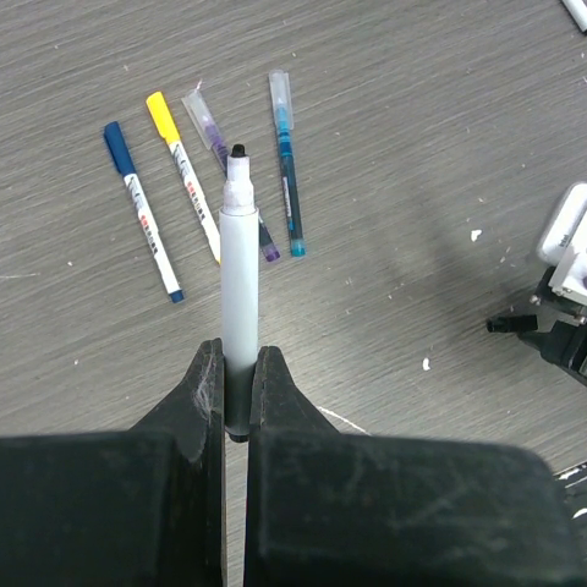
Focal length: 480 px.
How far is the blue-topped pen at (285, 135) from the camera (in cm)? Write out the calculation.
True size ~ 14.1 cm
Edges: (278, 69), (298, 255)
Apparent size = sqrt((298 - 278)**2 + (255 - 69)**2) = 187 px
Depth = focal length * true size / apparent size = 480 * 14.1 / 187 = 36.2 cm
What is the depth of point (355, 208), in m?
0.363
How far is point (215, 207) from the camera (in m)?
0.360
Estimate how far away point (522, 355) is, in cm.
36.1
